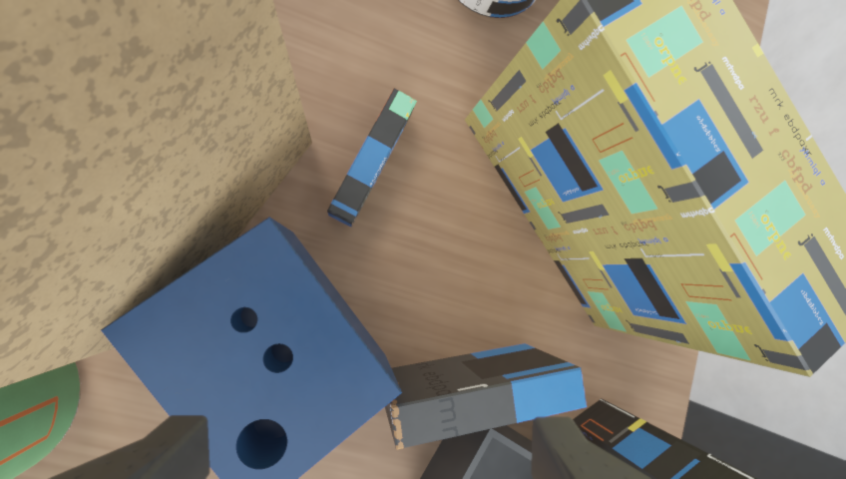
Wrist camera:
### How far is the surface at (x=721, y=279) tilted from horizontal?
90 degrees.

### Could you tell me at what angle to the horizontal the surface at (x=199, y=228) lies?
90 degrees.

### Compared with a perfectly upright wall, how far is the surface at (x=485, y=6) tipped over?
0 degrees.

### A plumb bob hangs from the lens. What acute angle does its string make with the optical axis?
12 degrees.

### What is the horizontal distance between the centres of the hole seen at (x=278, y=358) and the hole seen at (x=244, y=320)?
1.8 cm.

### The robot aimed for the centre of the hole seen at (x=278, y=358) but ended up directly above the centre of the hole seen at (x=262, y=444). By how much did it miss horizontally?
2.9 cm.

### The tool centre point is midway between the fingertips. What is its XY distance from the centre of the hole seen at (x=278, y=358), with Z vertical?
2.8 cm.

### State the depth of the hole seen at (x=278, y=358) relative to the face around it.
1.7 cm.

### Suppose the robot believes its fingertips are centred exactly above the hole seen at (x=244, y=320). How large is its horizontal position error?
4.3 cm.

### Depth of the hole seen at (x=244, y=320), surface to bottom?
1.4 cm.

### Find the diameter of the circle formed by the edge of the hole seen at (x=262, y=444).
1.7 cm.

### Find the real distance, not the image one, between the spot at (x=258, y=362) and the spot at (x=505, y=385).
9.6 cm.

